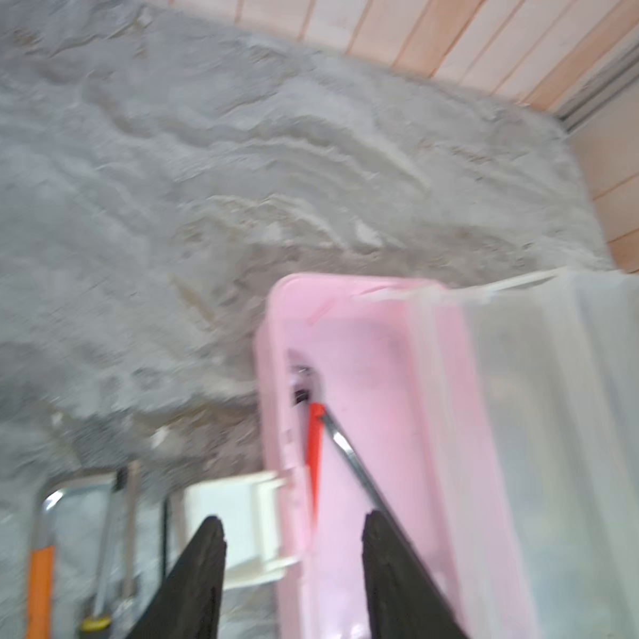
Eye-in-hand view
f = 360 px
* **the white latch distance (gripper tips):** 11 cm
